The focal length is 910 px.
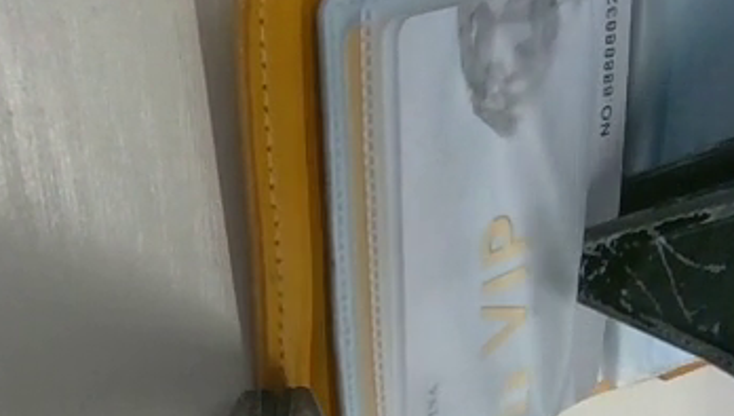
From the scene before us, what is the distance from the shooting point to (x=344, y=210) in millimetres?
138

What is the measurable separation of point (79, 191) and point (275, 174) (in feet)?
0.095

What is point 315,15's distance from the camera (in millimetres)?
131

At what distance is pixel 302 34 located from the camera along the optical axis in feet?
0.427

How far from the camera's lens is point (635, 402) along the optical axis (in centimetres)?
22.4

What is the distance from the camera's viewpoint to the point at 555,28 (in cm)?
15.4

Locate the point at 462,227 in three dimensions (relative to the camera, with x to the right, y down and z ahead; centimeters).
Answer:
(1.5, 0.3, 15.2)

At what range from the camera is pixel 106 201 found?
0.394 ft

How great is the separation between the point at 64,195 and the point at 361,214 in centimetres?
4.5

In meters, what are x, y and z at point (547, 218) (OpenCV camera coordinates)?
(0.031, 0.002, 0.164)

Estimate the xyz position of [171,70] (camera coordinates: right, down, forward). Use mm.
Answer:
(-26, -18, 122)

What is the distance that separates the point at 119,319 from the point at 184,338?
0.012m

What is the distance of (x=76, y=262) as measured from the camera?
11.9 centimetres

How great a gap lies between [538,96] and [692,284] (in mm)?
41

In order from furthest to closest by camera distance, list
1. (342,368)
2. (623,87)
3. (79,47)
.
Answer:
(623,87) > (342,368) > (79,47)

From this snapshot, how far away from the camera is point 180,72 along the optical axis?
0.123 metres

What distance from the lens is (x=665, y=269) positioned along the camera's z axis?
15.7 cm

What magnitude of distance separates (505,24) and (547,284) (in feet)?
0.161

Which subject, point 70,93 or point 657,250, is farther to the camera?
point 657,250

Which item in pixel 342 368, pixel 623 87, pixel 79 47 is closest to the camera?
pixel 79 47

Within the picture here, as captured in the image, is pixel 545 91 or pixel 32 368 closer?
pixel 32 368

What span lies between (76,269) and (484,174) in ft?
0.222
